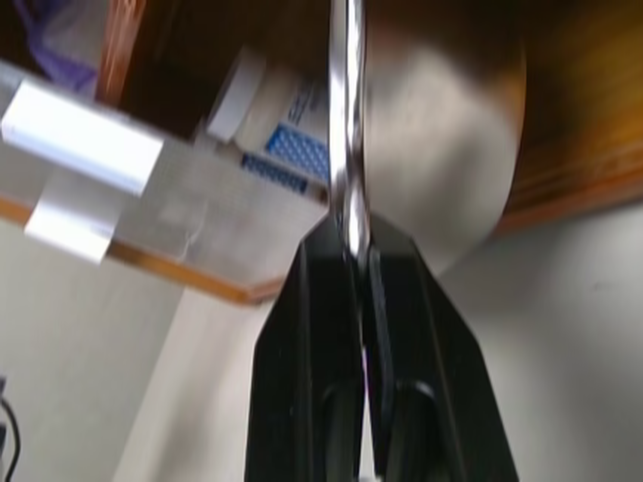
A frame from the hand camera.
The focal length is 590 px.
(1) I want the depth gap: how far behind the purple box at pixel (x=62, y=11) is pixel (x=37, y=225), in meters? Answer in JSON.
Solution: {"estimate_m": 0.063}
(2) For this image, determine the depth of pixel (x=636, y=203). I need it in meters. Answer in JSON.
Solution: {"estimate_m": 0.173}
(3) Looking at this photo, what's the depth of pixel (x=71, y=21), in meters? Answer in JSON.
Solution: {"estimate_m": 0.348}
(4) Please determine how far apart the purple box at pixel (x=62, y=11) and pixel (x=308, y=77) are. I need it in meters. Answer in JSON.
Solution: {"estimate_m": 0.159}
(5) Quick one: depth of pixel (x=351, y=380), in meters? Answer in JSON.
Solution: {"estimate_m": 0.072}
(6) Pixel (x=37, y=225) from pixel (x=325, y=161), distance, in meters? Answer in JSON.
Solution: {"estimate_m": 0.217}
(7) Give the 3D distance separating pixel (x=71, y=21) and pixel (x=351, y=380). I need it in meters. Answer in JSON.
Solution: {"estimate_m": 0.354}
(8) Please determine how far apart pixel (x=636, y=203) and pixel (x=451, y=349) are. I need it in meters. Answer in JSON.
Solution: {"estimate_m": 0.127}
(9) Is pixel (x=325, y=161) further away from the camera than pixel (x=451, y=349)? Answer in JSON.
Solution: {"estimate": true}
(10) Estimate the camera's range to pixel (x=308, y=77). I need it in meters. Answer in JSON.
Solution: {"estimate_m": 0.362}
